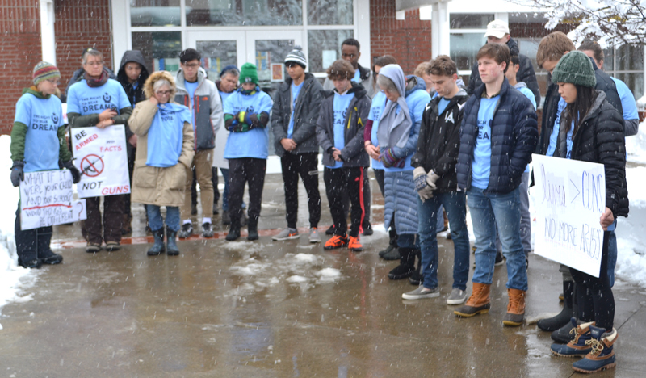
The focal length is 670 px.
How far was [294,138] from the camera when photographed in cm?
746

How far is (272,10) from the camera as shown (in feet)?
45.1

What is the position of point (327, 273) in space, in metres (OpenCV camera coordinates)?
(0.04, 0.80, 6.38)

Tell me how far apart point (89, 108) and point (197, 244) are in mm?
1914

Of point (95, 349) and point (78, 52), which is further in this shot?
point (78, 52)

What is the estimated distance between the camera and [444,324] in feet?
16.2

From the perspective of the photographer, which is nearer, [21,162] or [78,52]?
[21,162]

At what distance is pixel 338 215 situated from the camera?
24.0ft

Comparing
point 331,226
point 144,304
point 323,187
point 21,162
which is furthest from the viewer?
point 323,187

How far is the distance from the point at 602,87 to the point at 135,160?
16.8ft

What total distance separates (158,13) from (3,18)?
9.57ft

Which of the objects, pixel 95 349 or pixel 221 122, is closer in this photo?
pixel 95 349

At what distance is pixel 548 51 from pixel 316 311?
8.65 ft

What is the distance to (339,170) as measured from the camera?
7.24 meters

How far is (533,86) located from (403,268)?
7.44 ft

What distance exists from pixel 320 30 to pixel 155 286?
29.5 ft

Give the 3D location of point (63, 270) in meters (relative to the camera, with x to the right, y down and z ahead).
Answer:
(-2.57, 0.81, 6.68)

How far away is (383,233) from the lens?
315 inches

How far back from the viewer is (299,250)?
729 centimetres

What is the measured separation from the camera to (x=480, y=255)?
5.12 metres

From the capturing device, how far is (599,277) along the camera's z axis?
406 centimetres

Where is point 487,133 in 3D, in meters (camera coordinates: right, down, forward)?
(1.18, -0.40, 4.84)

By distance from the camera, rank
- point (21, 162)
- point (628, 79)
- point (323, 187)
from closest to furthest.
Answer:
1. point (21, 162)
2. point (323, 187)
3. point (628, 79)
